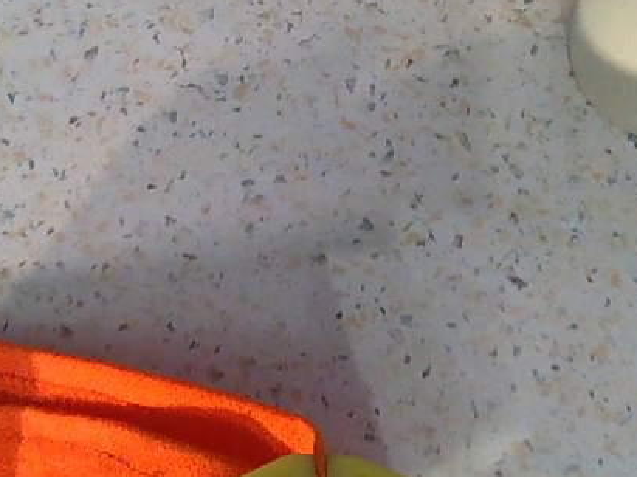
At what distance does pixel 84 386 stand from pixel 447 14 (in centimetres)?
12.6

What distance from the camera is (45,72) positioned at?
0.519 ft

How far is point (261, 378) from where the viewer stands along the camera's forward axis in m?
0.154

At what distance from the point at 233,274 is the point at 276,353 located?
0.023 meters

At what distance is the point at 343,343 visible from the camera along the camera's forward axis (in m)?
0.154

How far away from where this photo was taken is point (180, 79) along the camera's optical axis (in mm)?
157

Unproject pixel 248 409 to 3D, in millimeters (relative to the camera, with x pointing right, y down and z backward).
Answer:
(-15, 36, -128)

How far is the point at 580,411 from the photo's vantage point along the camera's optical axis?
5.94 inches

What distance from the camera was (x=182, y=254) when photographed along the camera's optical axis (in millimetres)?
156

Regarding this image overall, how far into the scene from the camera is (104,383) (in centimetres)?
13.7

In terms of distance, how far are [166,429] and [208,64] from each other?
0.298 ft

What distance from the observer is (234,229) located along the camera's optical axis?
6.12 inches

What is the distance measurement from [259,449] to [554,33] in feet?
0.404

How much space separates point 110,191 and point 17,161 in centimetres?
2.6

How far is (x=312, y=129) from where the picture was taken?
0.155 metres

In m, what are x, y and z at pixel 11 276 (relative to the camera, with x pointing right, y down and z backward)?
(-0.080, 0.010, -0.157)

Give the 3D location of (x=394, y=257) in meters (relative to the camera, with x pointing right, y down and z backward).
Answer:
(0.019, 0.005, -0.154)

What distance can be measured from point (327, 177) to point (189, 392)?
0.062m
